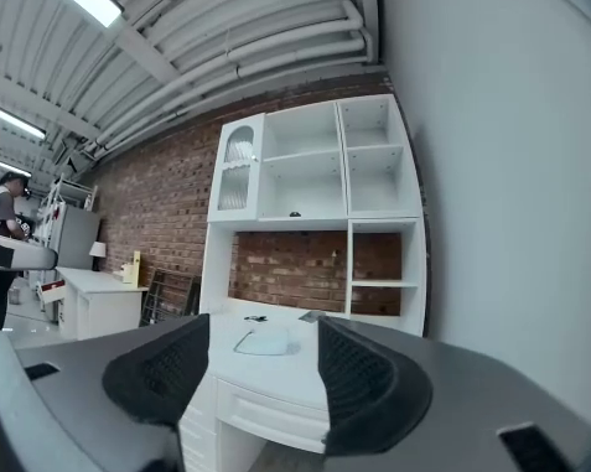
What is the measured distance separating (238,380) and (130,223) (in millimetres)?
2125

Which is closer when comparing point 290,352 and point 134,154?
point 290,352

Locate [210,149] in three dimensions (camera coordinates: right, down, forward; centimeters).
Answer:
(-74.3, -78.3, 146.2)

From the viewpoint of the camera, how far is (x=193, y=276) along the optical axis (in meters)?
1.164

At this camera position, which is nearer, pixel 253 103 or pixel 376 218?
pixel 376 218

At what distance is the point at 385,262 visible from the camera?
95.6 cm

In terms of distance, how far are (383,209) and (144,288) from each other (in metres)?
1.873

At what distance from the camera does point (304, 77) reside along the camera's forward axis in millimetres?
1356

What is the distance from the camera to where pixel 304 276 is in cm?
108.8

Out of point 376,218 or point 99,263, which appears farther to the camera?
point 99,263

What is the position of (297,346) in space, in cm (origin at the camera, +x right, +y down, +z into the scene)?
(2.0, 41.6, 66.2)

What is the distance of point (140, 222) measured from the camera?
1542 mm

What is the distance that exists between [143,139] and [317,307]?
2.928m

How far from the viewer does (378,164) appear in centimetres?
91.5

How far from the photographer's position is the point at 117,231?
5.416 ft

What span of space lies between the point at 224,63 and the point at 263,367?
1921 mm

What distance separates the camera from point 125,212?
1.660 meters

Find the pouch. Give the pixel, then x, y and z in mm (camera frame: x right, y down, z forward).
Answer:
(265, 343), at (-91, 371, 591)
